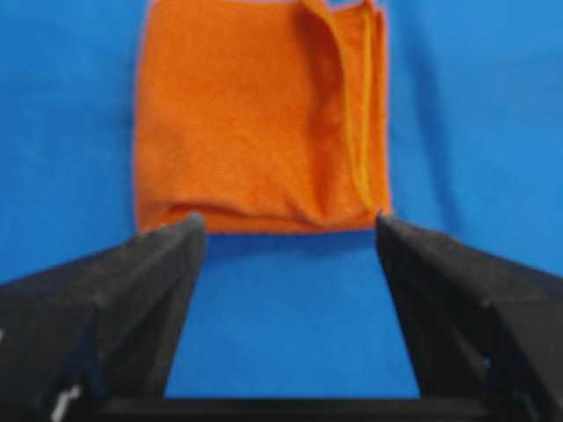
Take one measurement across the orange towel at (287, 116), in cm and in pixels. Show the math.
True size ≈ 14.8 cm
Endpoints: (136, 116), (385, 116)
Size in the image = 385 - 136 = 249 px
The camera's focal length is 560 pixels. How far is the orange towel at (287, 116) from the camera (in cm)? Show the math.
Depth = focal length × true size / size in the image = 560 × 14.8 / 249 = 33.3 cm
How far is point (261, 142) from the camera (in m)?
0.325
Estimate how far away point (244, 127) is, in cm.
33.0
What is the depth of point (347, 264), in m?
0.303
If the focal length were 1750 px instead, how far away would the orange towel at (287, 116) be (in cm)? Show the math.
Depth = focal length × true size / size in the image = 1750 × 14.8 / 249 = 104.0 cm
